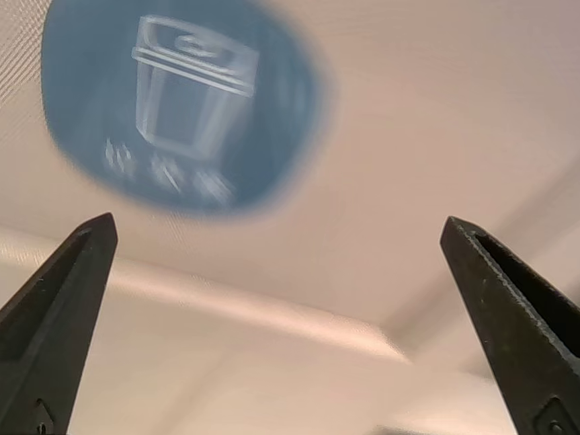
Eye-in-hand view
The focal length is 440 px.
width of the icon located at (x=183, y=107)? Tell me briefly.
From the image, the width of the icon located at (x=183, y=107) is estimated at 40 mm.

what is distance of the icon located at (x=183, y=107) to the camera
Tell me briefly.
The icon located at (x=183, y=107) is at a depth of 154 mm.

